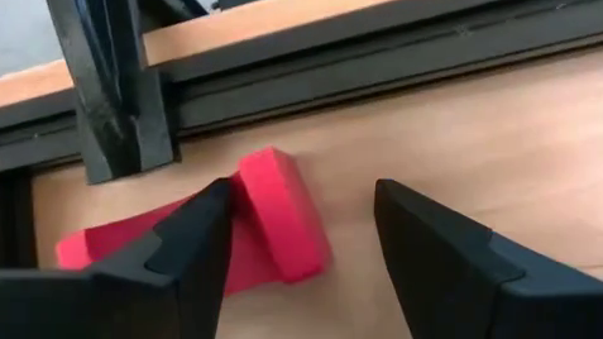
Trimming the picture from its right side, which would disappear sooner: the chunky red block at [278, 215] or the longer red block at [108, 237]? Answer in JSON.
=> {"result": "the chunky red block"}
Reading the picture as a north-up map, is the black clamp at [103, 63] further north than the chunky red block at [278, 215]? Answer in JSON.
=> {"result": "yes"}
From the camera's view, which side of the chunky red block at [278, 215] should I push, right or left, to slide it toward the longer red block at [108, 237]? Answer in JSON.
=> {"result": "right"}
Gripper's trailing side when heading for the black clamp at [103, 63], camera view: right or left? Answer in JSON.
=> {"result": "right"}
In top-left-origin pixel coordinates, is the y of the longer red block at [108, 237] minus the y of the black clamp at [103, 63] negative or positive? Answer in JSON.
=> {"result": "positive"}
